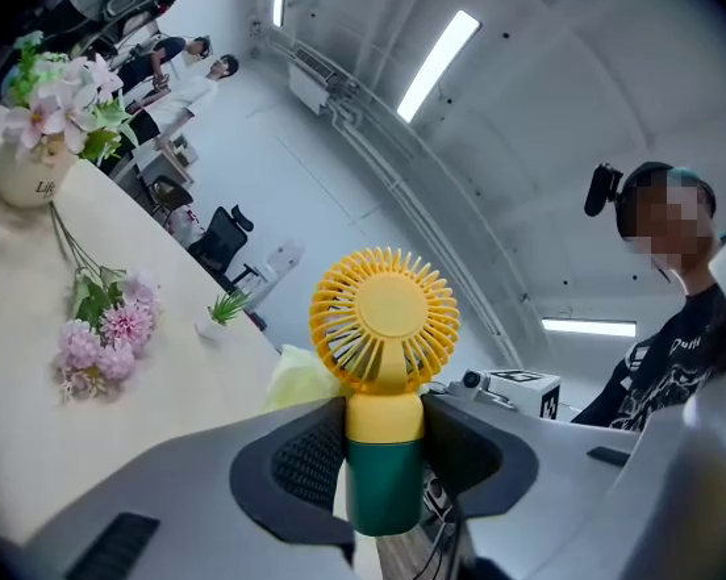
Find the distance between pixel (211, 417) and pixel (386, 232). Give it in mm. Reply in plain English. Pixel (211, 417) and pixel (386, 232) are 3181 millimetres apart.
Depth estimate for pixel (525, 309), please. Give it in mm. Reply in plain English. Pixel (525, 309) has a depth from the camera of 3064 millimetres.
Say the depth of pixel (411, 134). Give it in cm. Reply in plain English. From where the picture was taken, pixel (411, 134) is about 253.2 centimetres away.
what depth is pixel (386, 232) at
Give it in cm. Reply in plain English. The z-distance from the camera to pixel (386, 232) is 313.8 centimetres.
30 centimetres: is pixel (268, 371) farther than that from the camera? Yep
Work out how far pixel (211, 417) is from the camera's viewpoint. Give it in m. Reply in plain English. The camera sees pixel (211, 417) at a depth of 0.218 metres.
